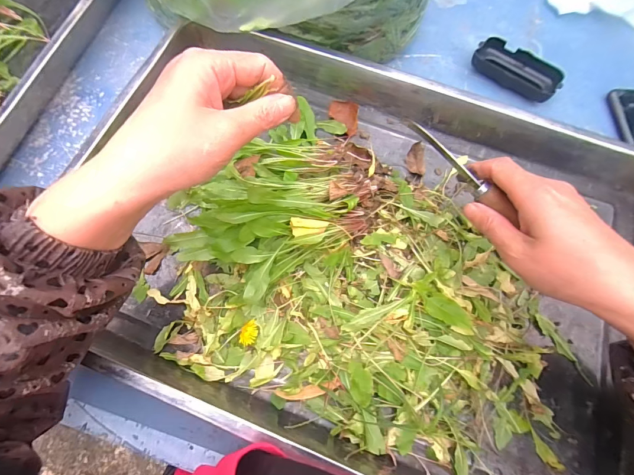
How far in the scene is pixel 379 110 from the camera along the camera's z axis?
16.07 inches

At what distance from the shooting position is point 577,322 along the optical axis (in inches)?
13.03

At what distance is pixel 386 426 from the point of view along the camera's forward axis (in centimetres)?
28.6

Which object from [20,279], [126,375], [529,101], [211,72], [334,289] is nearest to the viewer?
[20,279]

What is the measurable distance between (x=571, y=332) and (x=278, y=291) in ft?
0.943

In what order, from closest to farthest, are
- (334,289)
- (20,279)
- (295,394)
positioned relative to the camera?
(20,279) → (295,394) → (334,289)

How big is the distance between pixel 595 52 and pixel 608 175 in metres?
0.226

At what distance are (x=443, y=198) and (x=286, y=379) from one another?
25.1 centimetres

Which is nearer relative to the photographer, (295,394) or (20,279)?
(20,279)

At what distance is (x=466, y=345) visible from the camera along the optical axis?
300 mm

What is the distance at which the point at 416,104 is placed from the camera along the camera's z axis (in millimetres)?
389

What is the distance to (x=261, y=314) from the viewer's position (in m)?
0.326

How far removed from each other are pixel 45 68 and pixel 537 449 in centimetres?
62.6

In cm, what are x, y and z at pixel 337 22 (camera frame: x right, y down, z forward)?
(2.2, -23.1, 36.2)

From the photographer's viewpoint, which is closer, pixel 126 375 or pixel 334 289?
pixel 126 375

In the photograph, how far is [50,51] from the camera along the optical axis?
0.377 meters

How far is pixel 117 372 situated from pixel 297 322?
0.151m

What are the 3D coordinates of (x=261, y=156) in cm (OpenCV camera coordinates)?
(-5.7, -8.4, 34.9)

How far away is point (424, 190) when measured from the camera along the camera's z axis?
37.5 centimetres

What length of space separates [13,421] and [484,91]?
553mm

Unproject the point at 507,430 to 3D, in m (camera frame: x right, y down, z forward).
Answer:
(0.166, 0.168, 0.293)

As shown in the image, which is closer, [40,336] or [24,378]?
[40,336]

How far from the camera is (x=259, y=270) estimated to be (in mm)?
308
